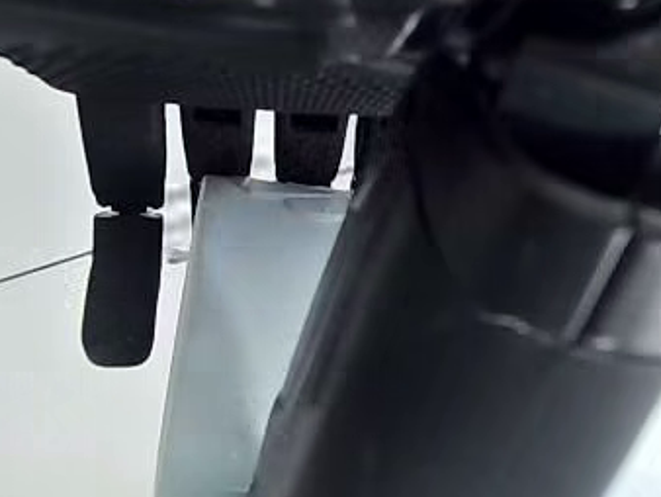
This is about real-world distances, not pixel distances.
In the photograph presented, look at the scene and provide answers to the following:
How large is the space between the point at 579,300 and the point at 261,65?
3.8 centimetres

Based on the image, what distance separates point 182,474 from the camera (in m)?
0.10

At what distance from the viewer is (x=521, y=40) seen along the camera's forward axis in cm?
5.3

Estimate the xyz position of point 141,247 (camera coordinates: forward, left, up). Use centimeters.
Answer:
(13.6, 4.4, 0.0)

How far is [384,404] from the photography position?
61mm

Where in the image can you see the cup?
(241, 343)

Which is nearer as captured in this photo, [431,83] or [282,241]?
[431,83]

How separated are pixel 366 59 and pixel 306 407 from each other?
0.04m

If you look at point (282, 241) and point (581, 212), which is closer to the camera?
point (581, 212)

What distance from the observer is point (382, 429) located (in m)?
0.06

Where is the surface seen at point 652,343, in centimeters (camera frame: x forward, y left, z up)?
(5.6, -3.0, -0.9)

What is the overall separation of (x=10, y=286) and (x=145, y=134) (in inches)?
28.61

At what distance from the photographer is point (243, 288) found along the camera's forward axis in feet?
0.35

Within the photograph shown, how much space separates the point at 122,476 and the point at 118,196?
77.9 centimetres

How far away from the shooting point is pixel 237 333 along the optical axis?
103 millimetres

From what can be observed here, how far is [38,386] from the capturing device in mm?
775

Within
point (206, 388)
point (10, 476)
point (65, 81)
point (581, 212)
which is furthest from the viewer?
point (10, 476)

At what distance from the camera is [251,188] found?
0.372 feet
